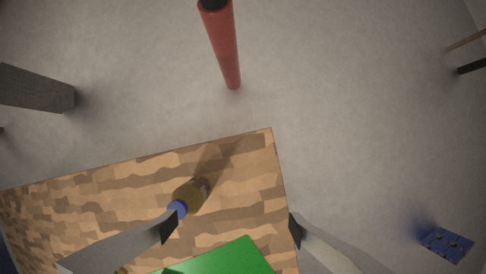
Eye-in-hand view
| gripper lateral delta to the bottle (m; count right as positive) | -0.075 |
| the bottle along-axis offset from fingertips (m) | 0.142 |
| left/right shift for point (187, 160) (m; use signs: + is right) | -0.115 |
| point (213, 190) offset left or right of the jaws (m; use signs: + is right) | -0.060 |
